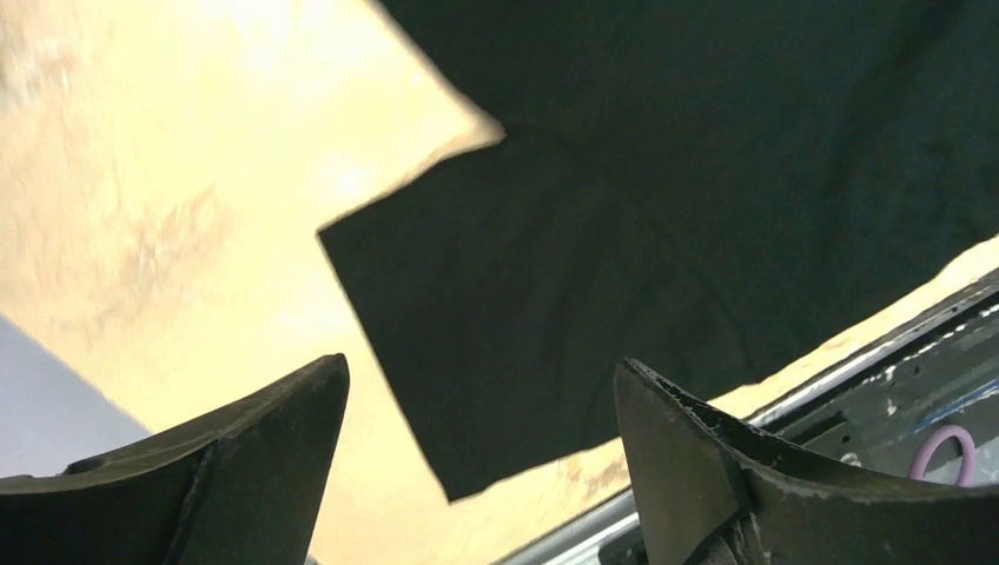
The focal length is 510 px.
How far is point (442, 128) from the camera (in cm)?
23.9
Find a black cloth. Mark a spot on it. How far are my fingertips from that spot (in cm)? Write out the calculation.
Where the fingertips would meet: pixel (480, 368), depth ≈ 14.8 cm
Black cloth: pixel (736, 179), depth ≈ 26.4 cm
Forward = object depth - fingertip depth = 26.4 - 14.8 = 11.6 cm
Right of the fingertips ≈ 12.8 cm
Down from the fingertips ≈ -7.9 cm
Total distance = √(forward² + right² + down²) = √(11.6² + 12.8² + (-7.9)²) = 19.0 cm
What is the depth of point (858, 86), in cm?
25.2
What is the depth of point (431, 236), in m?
0.254
